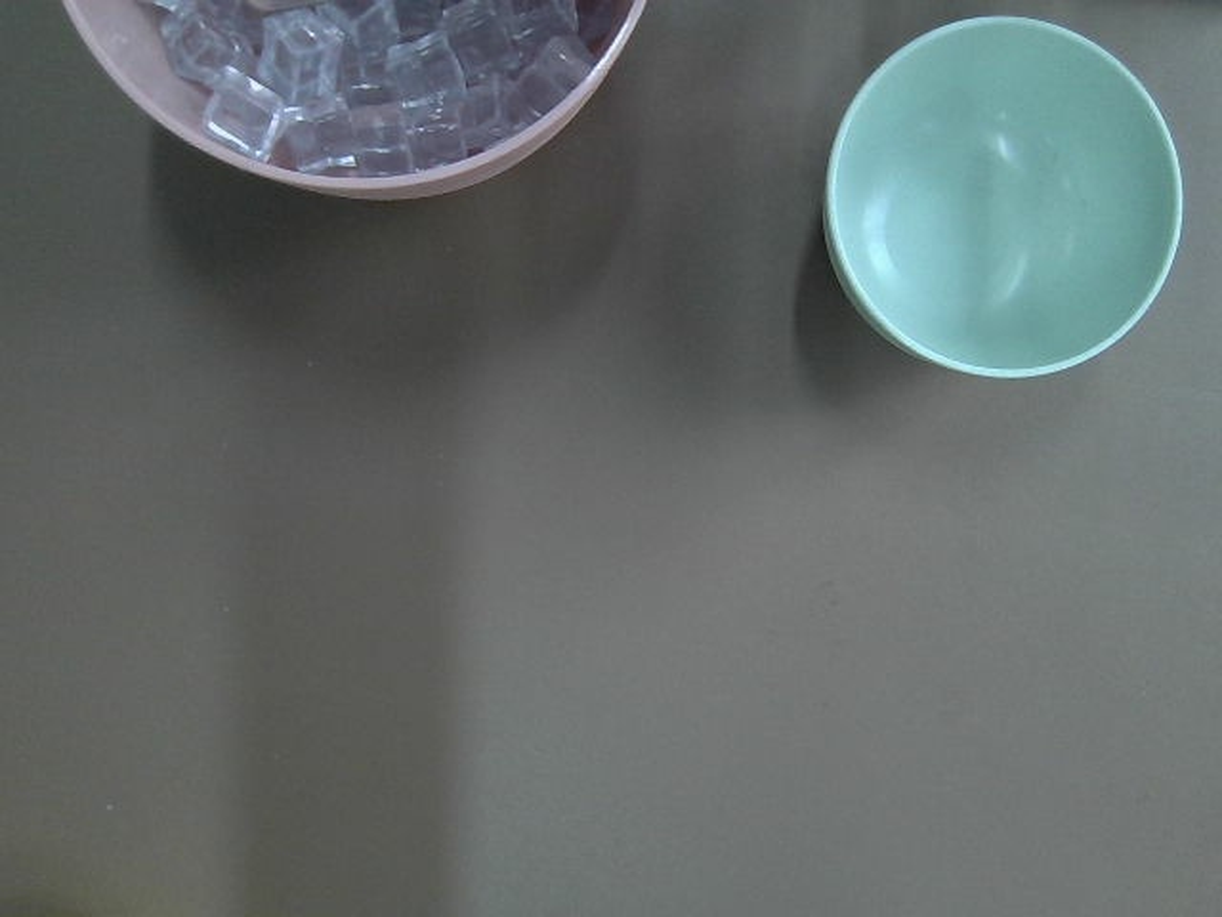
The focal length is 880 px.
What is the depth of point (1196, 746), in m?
0.394
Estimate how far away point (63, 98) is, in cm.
36.8
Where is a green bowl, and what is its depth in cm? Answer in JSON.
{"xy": [1003, 209], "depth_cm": 38.2}
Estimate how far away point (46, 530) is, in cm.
36.7
